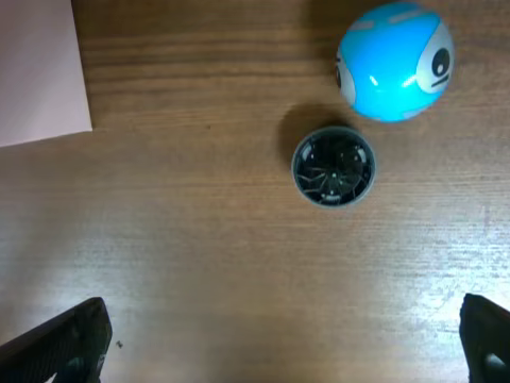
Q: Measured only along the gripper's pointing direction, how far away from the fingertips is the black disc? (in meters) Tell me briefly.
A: Approx. 0.128 meters.
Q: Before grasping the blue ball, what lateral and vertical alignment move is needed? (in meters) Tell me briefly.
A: Go 0.058 meters right and 0.063 meters up.
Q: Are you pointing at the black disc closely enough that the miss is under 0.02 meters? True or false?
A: false
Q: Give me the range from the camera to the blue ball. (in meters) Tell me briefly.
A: The blue ball sits about 0.163 meters away.
